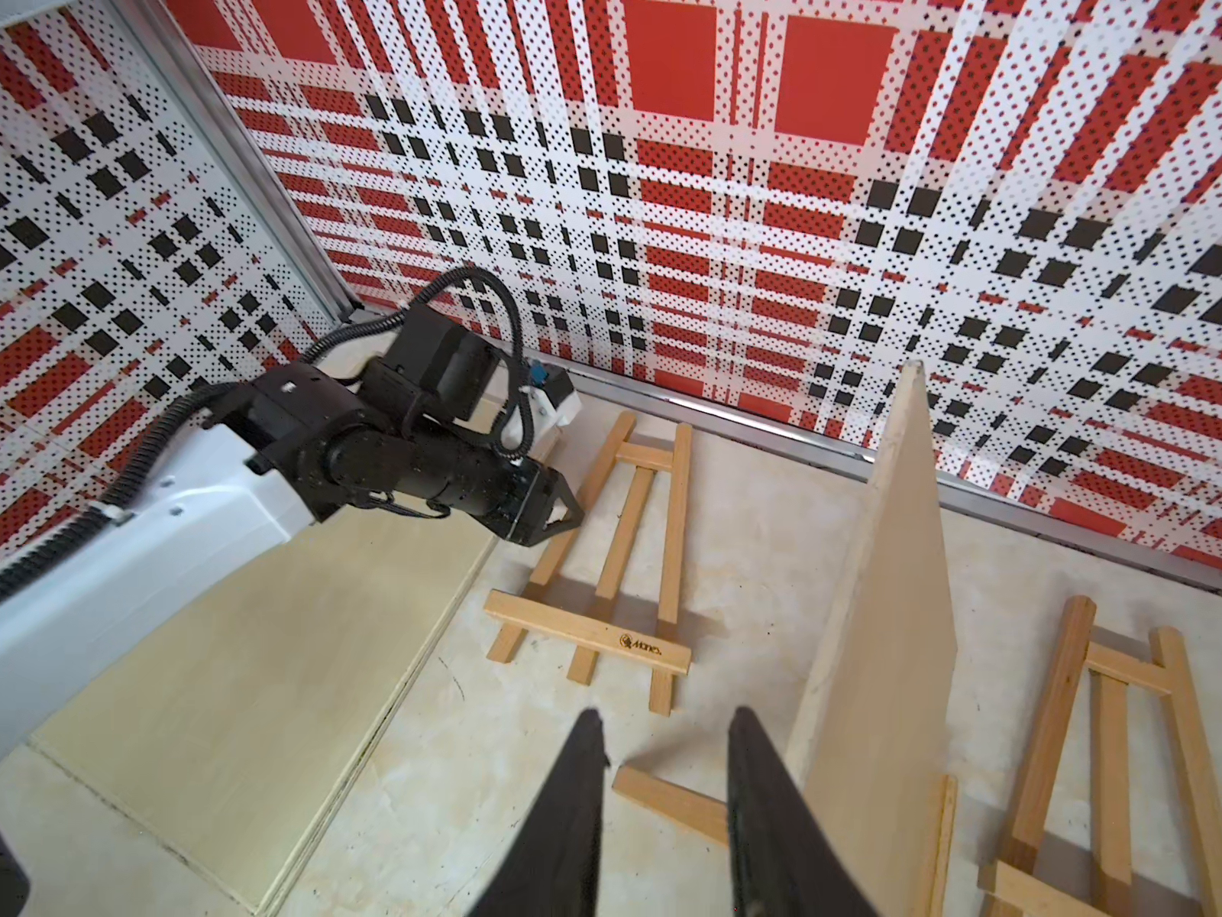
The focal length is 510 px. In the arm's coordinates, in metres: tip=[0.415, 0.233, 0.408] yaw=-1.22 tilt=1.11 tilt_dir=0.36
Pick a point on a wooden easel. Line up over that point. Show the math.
Wooden easel: at (615, 572)
Spot straight below the gripper: (667, 838)
Offset right in the picture ≈ -0.052 m
Offset up in the picture ≈ 0.202 m
Picture right, in the arm's axes = (cos(yaw), sin(yaw)) = (cos(-1.22), sin(-1.22)) = (0.344, -0.939)
Picture up, in the arm's axes = (-sin(yaw), cos(yaw)) = (0.939, 0.344)
Move = offset right × picture right + offset up × picture up = -0.052 × (0.344, -0.939) + 0.202 × (0.939, 0.344) = (0.172, 0.118) m
New position = tip + move = (0.415, 0.233) + (0.172, 0.118) = (0.587, 0.351) m
Length of the move = √(0.172² + 0.118²) = 0.209 m
Lined up before the move (within 0.02 m)? 0.209 ≥ 0.02, so no
